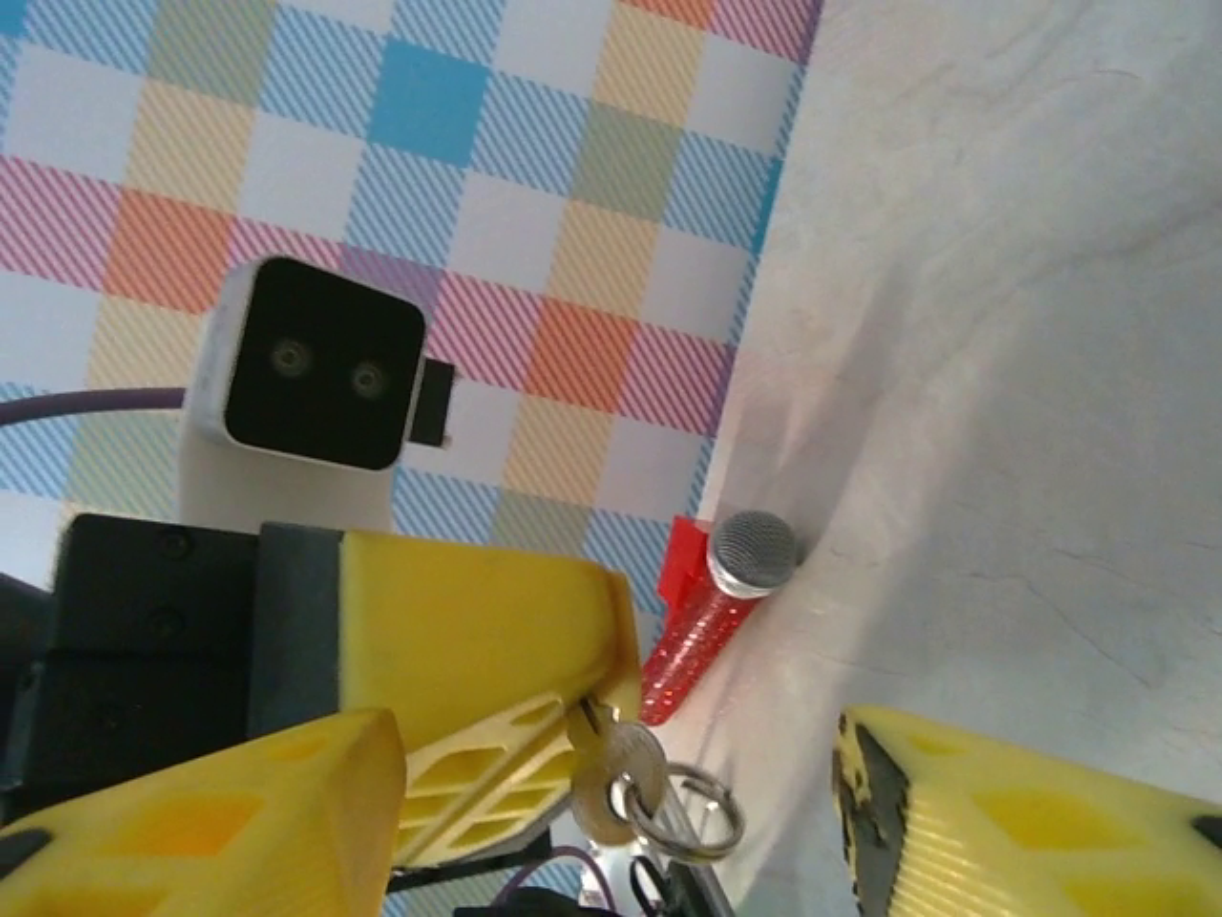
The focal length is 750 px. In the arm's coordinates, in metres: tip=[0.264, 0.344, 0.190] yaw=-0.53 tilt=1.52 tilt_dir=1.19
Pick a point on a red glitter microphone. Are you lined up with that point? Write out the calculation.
Red glitter microphone: pixel (749, 564)
Going straight down, the gripper lands at: (614, 744)
Gap right in the picture ≈ -0.171 m (measured parallel to the ground, though from here the point appears right of the landing spot)
Gap up in the picture ≈ 0.250 m
Picture right, in the arm's axes = (cos(yaw), sin(yaw)) = (cos(-0.53), sin(-0.53)) = (0.863, -0.506)
Picture up, in the arm's axes = (-sin(yaw), cos(yaw)) = (0.506, 0.863)
Move = gap right × picture right + gap up × picture up = -0.171 × (0.863, -0.506) + 0.250 × (0.506, 0.863) = (-0.021, 0.302) m
Target = tip + move = (0.264, 0.344) + (-0.021, 0.302) = (0.243, 0.646) m
Distance to move = √((-0.021)² + 0.302²) = 0.303 m
Lined up (within 0.02 m)? 0.303 ≥ 0.02, so no
